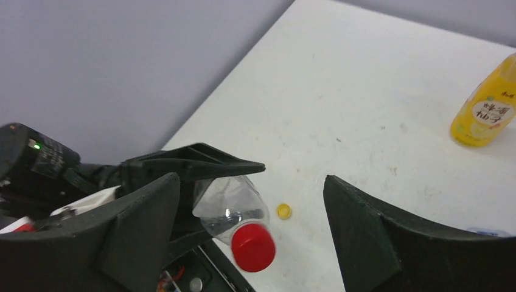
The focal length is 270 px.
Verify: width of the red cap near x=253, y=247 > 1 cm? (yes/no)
Yes.
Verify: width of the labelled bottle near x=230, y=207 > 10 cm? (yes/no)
No.
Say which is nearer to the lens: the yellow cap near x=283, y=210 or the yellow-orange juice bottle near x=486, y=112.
yellow-orange juice bottle
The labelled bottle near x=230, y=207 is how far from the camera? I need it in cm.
22.2
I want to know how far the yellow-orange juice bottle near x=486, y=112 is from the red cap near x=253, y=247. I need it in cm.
42.4
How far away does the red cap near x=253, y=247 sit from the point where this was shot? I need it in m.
0.183
